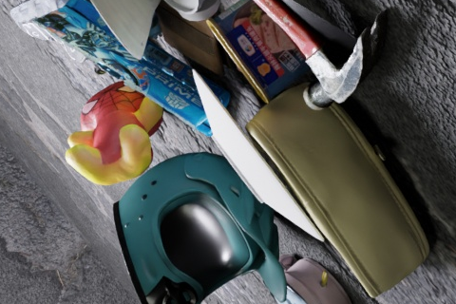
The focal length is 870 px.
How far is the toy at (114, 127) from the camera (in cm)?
127.9
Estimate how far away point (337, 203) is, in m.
0.850
